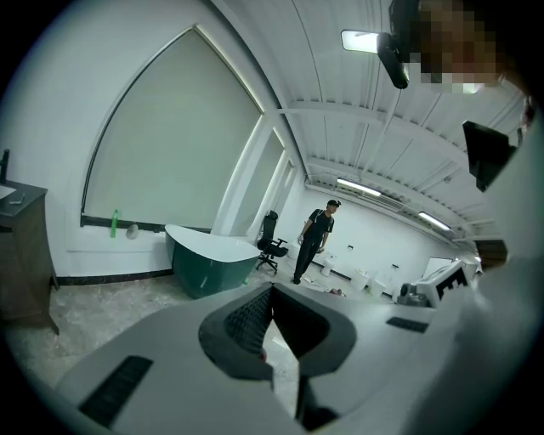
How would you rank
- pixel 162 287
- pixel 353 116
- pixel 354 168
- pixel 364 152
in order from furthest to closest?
pixel 354 168
pixel 364 152
pixel 353 116
pixel 162 287

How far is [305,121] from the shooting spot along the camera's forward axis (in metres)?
2.04

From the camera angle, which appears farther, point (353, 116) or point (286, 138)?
point (286, 138)

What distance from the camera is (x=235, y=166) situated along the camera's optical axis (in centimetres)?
182.5

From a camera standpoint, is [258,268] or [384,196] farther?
[384,196]

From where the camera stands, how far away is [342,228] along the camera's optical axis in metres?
4.13

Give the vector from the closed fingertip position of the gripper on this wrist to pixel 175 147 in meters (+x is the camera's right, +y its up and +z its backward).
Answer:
(-0.967, 0.789, -0.909)

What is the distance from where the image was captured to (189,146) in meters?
1.14

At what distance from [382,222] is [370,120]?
371.9 centimetres

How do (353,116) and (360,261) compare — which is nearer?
(353,116)

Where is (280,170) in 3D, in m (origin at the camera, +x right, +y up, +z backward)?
(0.211, 1.117, -2.763)

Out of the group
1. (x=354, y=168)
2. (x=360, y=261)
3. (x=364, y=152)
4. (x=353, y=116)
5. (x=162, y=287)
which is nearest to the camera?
(x=162, y=287)

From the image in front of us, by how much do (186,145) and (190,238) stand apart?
3.329 ft

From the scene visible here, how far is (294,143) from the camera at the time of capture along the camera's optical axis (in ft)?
9.10

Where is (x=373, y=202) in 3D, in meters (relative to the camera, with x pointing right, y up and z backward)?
(3.231, 0.549, -3.386)

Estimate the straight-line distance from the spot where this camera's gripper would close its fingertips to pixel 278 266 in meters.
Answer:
3.15

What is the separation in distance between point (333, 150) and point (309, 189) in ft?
7.13

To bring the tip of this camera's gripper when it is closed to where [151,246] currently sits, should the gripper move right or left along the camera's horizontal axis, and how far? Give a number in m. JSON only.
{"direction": "left", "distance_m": 1.175}

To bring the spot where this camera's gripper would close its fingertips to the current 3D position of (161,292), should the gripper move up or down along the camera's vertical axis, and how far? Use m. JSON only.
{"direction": "down", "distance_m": 0.668}

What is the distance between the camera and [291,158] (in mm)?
3073

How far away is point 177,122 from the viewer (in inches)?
35.91

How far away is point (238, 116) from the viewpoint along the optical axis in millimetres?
1462

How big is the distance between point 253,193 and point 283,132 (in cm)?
138.3

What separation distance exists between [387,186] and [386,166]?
60.7 centimetres

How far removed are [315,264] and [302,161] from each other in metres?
3.50

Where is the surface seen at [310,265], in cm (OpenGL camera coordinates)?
(134.3, -153.0, -407.4)

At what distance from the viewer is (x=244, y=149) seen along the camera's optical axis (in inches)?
71.86
